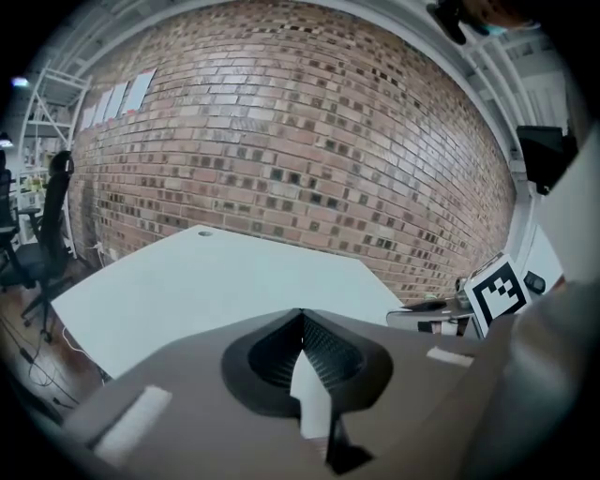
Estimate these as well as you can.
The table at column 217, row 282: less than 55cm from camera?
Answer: yep
